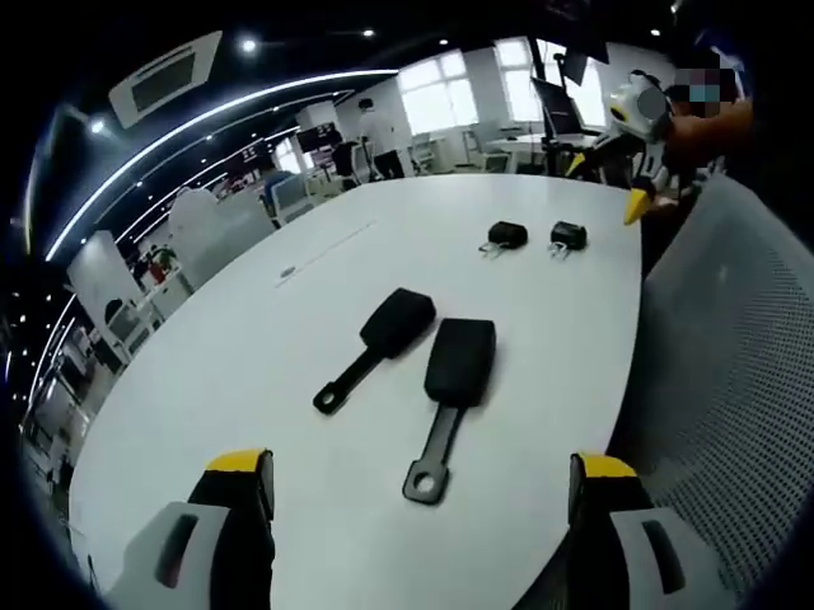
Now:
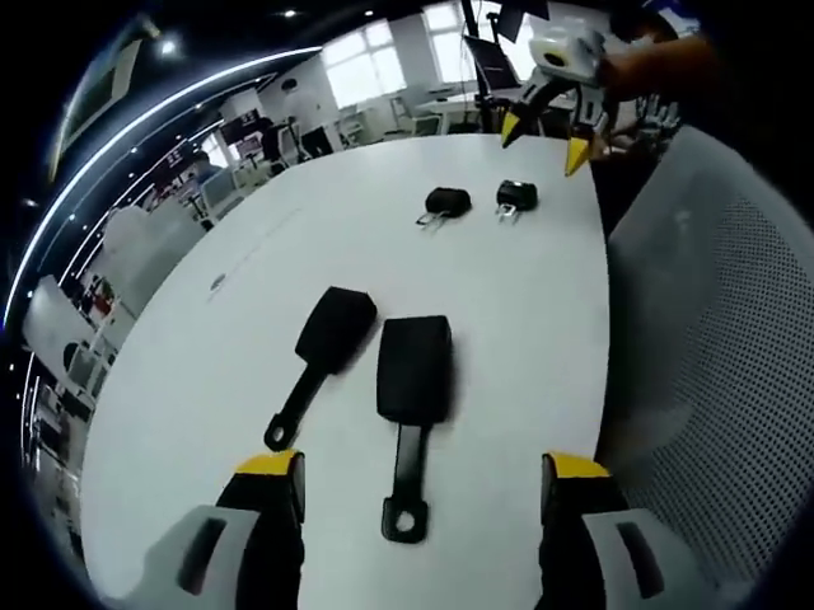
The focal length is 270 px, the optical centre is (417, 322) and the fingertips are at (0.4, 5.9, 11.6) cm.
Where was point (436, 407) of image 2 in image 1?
[475, 390]
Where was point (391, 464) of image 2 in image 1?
[424, 435]
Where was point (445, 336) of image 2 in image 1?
[491, 337]
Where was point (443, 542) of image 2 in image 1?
[459, 506]
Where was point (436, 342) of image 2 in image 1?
[483, 340]
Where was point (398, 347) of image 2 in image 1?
[450, 341]
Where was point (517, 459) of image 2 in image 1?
[537, 445]
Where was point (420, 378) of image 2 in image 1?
[466, 364]
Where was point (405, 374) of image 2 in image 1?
[453, 362]
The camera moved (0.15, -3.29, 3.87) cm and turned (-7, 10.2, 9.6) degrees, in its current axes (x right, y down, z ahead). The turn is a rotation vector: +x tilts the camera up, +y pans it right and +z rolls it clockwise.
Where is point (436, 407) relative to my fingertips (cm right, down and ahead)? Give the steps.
In image 1: (475, 390)
Lens distortion: small
With the camera's turn undone = (475, 390) rotated by (7, -10.2, -9.6) degrees = (433, 349)
Disparity in y = 349 - 407 = -58 px
Pixels from centre = 349 - 322 = 27 px
Depth = (focal length * move down - pixels from centre * move ahead) / disparity = (270 * (-3.29) - 27 * 3.87) / (-58) = (-888.3 - 104.49) / (-58) = -992.79 / (-58) = 17.1 cm
Right of the camera ~ 1.3 cm
Down from the camera ~ 5.6 cm
From the fingertips = (right, down, depth) - fingertips = (1.3, 5.6, 17.1) - (0.4, 5.9, 11.6) = (0.9, -0.3, 5.5) cm
Between the fingers? no
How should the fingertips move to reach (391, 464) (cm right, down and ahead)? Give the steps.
In image 1: (424, 435)
Lens distortion: too large to triangulate
Depth ~ 16.6 cm
Right of the camera ~ -1.8 cm
Down from the camera ~ 9.7 cm
From the fingertips = (right, down, depth) - fingertips = (-1.8, 9.7, 16.6) - (0.4, 5.9, 11.6) = (-2.2, 3.8, 5.0) cm
Between the fingers? no
